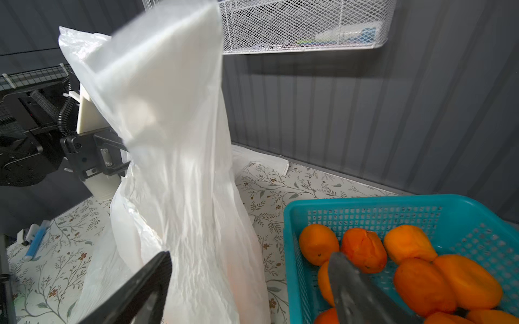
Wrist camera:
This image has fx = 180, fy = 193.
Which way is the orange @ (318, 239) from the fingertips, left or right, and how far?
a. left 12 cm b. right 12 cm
b
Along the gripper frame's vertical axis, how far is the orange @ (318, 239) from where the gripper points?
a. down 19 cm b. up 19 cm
a
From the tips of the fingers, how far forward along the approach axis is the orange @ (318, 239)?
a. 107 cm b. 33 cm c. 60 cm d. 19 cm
d
